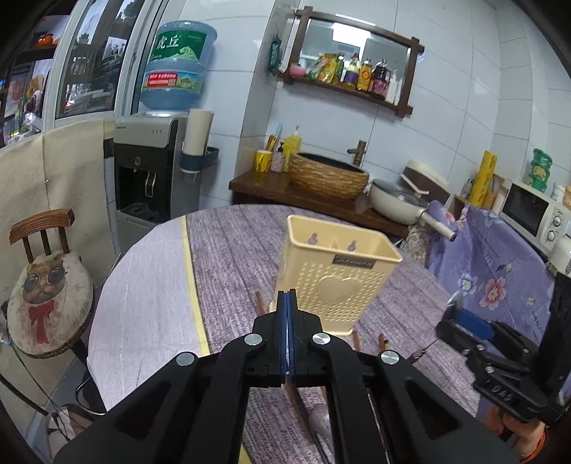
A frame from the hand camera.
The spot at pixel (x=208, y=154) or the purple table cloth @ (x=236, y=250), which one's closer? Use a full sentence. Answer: Measured from the camera, the closer of the purple table cloth @ (x=236, y=250) and the spot at pixel (x=208, y=154) is the purple table cloth @ (x=236, y=250).
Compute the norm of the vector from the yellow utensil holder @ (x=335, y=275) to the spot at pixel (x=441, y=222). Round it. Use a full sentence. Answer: As the crow flies, the yellow utensil holder @ (x=335, y=275) to the spot at pixel (x=441, y=222) is 78 cm.
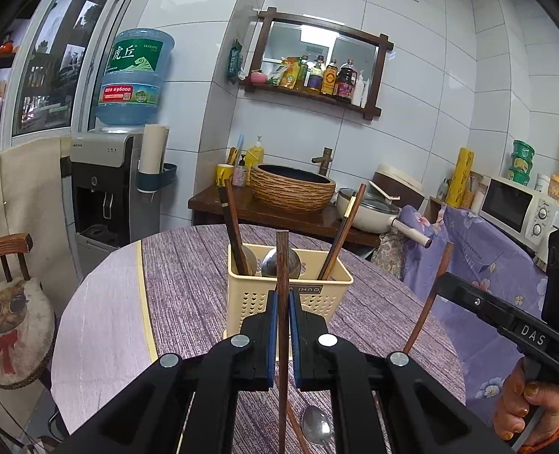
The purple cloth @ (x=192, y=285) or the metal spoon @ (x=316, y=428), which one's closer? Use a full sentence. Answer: Measured from the camera, the closer of the metal spoon @ (x=316, y=428) and the purple cloth @ (x=192, y=285) is the metal spoon.
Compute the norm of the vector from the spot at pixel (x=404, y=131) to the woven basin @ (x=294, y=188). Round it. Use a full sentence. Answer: As the crow flies, the spot at pixel (x=404, y=131) to the woven basin @ (x=294, y=188) is 84 cm.
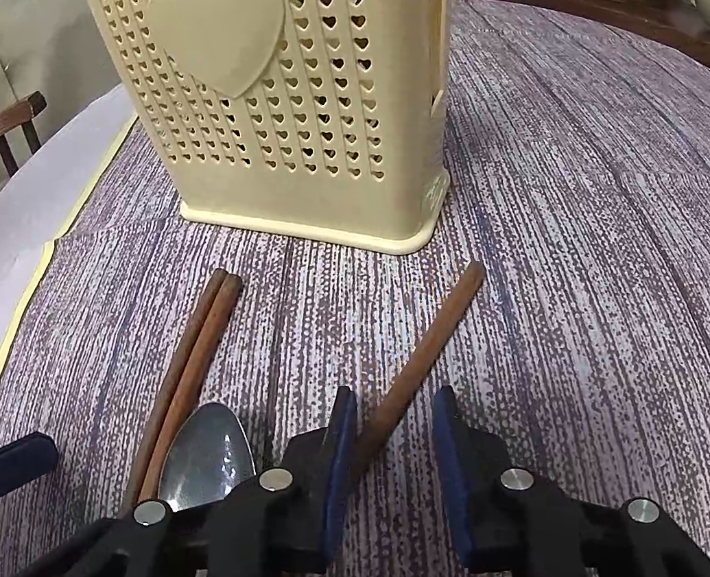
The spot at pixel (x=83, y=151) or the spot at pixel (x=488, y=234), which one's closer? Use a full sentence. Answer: Measured from the camera, the closer of the spot at pixel (x=488, y=234) and the spot at pixel (x=83, y=151) is the spot at pixel (x=488, y=234).
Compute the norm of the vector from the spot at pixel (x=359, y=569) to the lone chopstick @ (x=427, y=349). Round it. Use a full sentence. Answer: As the crow flies, the spot at pixel (x=359, y=569) to the lone chopstick @ (x=427, y=349) is 7 cm.
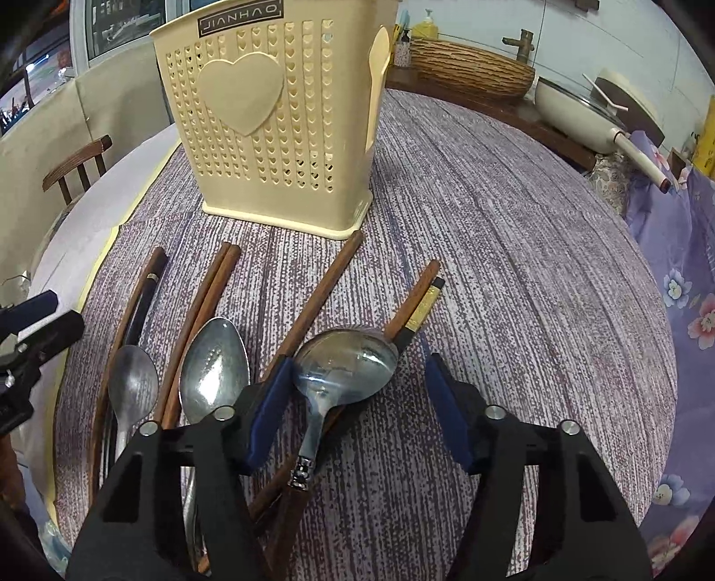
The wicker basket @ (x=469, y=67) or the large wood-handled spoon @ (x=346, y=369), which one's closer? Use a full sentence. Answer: Measured from the camera, the closer of the large wood-handled spoon @ (x=346, y=369) and the wicker basket @ (x=469, y=67) is the large wood-handled spoon.
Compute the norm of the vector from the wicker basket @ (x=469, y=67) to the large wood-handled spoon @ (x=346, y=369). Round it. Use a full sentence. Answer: As the crow flies, the wicker basket @ (x=469, y=67) to the large wood-handled spoon @ (x=346, y=369) is 73 cm.
